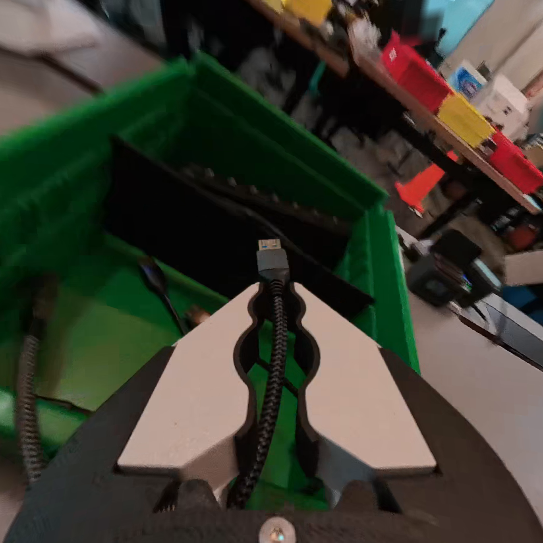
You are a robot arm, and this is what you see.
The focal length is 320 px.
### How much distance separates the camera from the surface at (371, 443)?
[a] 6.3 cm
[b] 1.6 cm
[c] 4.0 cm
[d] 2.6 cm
[a] 6.3 cm

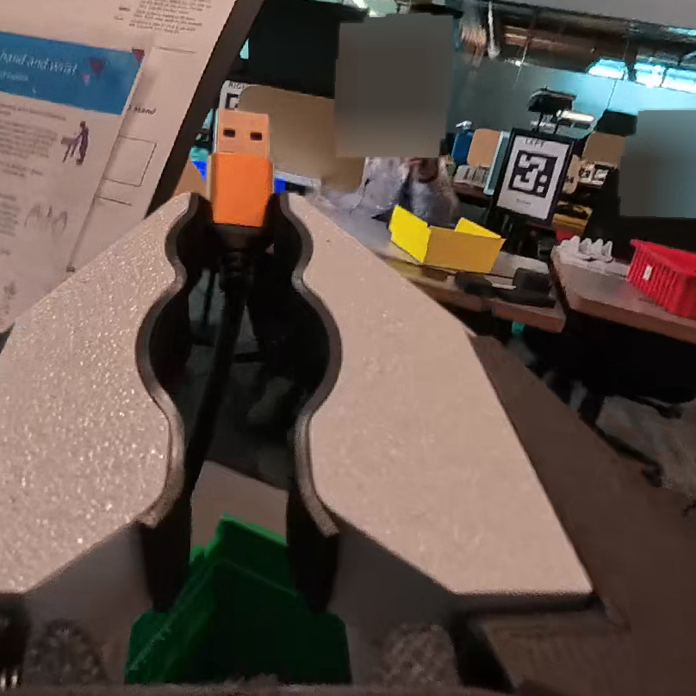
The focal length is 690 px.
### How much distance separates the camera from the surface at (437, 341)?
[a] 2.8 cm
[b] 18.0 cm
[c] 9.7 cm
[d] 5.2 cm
[c] 9.7 cm

